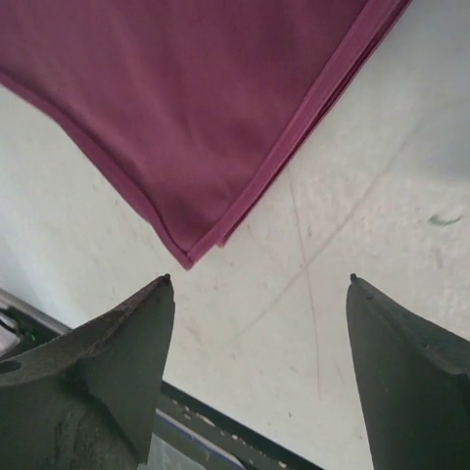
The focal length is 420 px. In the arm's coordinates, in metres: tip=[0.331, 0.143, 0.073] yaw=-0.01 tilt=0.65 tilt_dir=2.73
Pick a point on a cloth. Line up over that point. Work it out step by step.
Cloth: pixel (186, 87)
Where the gripper would land: (337, 206)
Error right in the picture ~ -0.080 m
Error up in the picture ~ 0.039 m
Picture right, in the arm's axes = (cos(yaw), sin(yaw)) = (cos(-0.01), sin(-0.01)) = (1.000, -0.010)
Picture up, in the arm's axes = (-sin(yaw), cos(yaw)) = (0.010, 1.000)
Move = error right * picture right + error up * picture up = -0.080 * (1.000, -0.010) + 0.039 * (0.010, 1.000) = (-0.080, 0.040) m
Goal = tip + move = (0.331, 0.143) + (-0.080, 0.040) = (0.251, 0.183) m
Length of the move = sqrt((-0.080)**2 + 0.040**2) = 0.089 m
Lined up already (within 0.02 m)? 0.089 >= 0.02, so no
